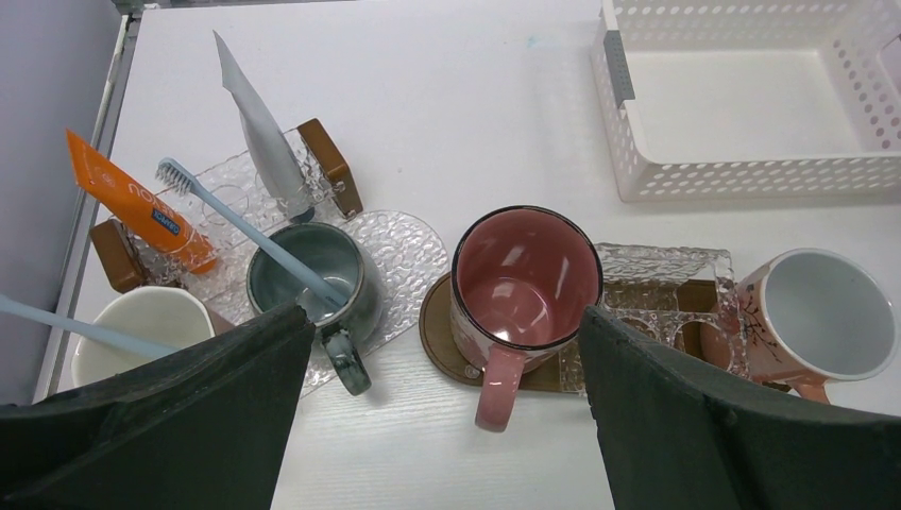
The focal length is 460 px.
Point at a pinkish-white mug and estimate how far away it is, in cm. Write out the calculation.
Location: (817, 316)
Endpoints: (807, 249), (827, 380)
Size in pixels = sqrt((827 - 807)**2 + (380 - 249)**2) = 133 px
Physical size ~ 8.1 cm
Distance = focal length * physical size / size in pixels = 460 * 8.1 / 133 = 28.0 cm
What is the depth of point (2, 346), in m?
0.377
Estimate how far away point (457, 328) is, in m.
0.302
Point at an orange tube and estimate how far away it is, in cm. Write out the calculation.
Location: (148, 217)
Endpoints: (122, 221), (146, 190)
Size in pixels = sqrt((146 - 122)**2 + (221 - 190)**2) = 39 px
Physical size ~ 2.5 cm
Distance = focal length * physical size / size in pixels = 460 * 2.5 / 39 = 29.5 cm
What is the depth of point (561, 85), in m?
0.496
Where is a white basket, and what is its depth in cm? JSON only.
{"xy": [749, 92], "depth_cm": 49.6}
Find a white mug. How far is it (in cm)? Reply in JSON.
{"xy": [157, 313], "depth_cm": 29.5}
